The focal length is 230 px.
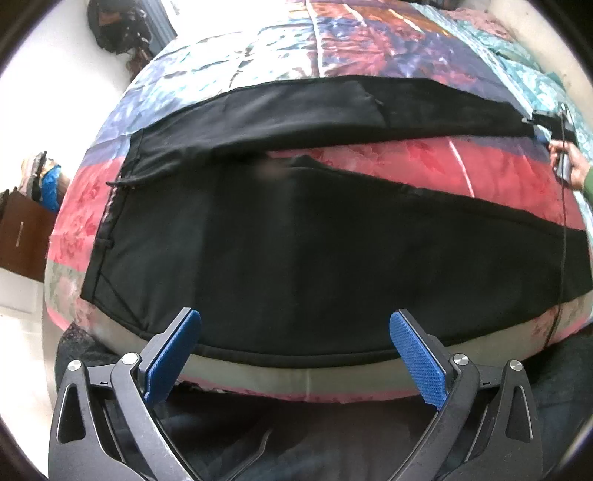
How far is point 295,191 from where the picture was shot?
245 millimetres

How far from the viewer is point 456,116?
285mm

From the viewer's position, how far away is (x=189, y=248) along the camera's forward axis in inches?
9.60

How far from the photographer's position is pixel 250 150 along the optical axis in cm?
27.6

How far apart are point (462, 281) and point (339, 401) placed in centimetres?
18.7

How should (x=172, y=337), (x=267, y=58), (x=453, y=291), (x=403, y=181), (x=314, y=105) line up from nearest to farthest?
(x=172, y=337)
(x=453, y=291)
(x=403, y=181)
(x=314, y=105)
(x=267, y=58)

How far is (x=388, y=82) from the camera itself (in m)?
0.322

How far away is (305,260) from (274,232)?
0.044 m

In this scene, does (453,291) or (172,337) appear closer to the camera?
(172,337)

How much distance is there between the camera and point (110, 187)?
0.312 m

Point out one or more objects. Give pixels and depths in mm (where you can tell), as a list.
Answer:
- black fabric pants (297, 241): 228 mm
- shiny patchwork quilt (408, 163): 259 mm
- green sleeve (587, 181)

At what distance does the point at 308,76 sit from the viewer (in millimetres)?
341

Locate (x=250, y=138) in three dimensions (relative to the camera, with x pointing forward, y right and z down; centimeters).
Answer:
(27.4, -5.9, -14.4)

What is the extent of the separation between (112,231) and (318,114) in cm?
36.6

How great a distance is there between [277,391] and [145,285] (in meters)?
0.199

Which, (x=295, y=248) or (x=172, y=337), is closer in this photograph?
(x=172, y=337)

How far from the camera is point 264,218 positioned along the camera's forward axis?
23.8cm

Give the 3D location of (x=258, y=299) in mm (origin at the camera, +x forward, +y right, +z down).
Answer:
(215, -35, 51)
